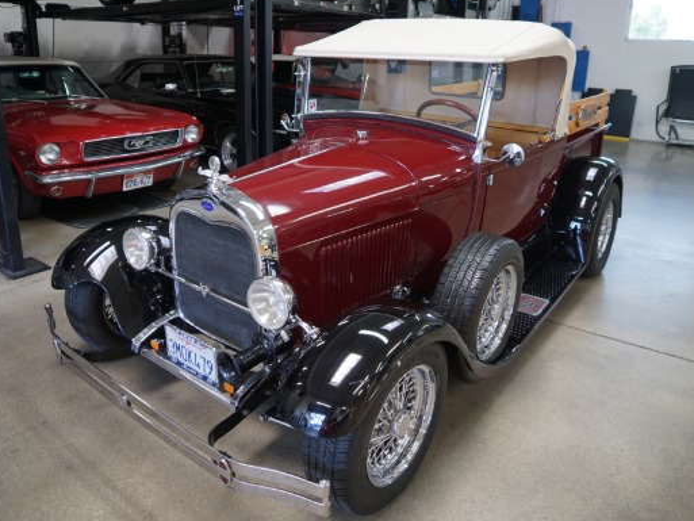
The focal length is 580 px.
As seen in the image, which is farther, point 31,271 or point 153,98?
point 153,98

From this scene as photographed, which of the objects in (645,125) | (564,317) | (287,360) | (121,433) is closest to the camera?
(287,360)

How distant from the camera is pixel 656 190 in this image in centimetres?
776

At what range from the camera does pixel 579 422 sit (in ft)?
9.53

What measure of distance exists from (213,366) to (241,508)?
0.59 m

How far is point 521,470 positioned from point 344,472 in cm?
95

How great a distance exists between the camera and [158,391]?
3057mm

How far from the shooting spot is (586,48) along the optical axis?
41.5 ft

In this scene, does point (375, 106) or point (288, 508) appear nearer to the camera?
point (288, 508)

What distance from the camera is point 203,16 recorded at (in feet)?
23.9

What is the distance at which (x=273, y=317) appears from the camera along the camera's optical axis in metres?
2.17

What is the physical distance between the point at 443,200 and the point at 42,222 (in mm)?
4556

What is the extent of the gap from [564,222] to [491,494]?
95.0 inches

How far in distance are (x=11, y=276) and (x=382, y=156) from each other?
3.22m

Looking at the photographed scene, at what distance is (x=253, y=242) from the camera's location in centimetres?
229

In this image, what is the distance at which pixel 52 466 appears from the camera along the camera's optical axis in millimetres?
2502

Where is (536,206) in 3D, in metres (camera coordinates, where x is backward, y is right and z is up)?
(-4.06, 1.32, 0.38)

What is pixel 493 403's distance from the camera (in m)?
3.03

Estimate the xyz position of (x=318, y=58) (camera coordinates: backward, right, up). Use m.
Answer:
(-3.54, -0.17, 1.23)

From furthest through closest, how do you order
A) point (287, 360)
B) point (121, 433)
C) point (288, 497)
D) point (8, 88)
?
point (8, 88) > point (121, 433) > point (287, 360) > point (288, 497)

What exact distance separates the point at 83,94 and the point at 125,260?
16.1 ft

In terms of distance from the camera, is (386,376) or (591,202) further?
(591,202)

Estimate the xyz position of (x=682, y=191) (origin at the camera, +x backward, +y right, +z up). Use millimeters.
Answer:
(-7768, 4425, 911)
